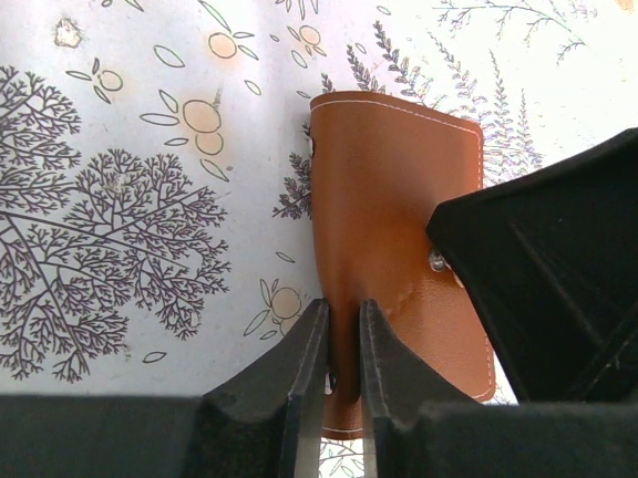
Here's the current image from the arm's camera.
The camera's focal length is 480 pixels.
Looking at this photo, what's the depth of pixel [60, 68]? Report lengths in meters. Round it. 0.12 metres.
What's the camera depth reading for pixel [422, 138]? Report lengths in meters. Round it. 0.16 metres.
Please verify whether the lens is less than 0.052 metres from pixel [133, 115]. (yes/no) No.
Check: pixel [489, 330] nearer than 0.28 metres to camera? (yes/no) Yes.
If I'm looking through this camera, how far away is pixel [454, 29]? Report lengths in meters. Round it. 0.21 metres.
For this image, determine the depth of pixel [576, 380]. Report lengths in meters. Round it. 0.08 metres.
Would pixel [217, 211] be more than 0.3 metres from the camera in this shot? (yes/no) No.
